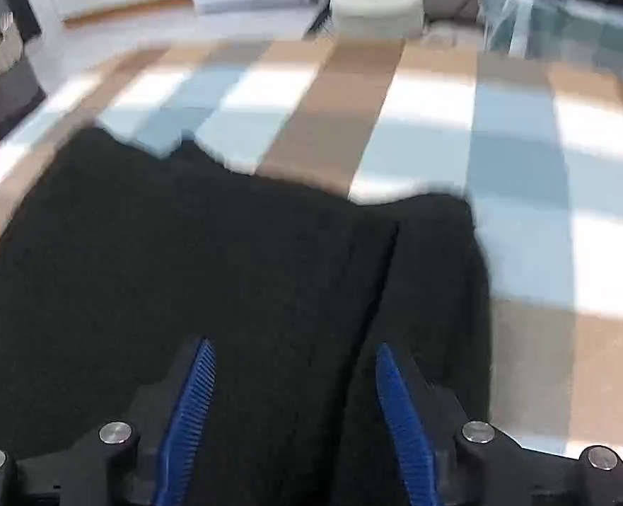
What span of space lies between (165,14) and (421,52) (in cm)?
241.9

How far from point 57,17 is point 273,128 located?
3.32 meters

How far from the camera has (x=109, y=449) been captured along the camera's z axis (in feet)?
0.22

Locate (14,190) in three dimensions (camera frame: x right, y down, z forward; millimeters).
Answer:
(-264, -56, 321)

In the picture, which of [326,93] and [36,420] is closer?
[36,420]

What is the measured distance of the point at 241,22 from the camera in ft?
6.14

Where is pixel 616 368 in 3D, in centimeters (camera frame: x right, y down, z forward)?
(14.2, 5.4, 16.2)

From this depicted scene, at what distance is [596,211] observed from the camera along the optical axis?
21.8 cm

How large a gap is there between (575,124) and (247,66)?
0.29 meters

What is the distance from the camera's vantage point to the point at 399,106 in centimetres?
30.1

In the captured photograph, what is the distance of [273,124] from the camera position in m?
0.31

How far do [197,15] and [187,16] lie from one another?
7.7 cm

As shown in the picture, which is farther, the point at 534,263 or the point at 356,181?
the point at 356,181

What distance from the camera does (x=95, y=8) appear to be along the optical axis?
2354 millimetres

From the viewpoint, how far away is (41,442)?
0.495 ft

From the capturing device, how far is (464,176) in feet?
0.82

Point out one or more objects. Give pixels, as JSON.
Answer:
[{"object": "garment", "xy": [167, 265]}]

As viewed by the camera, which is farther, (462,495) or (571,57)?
(571,57)
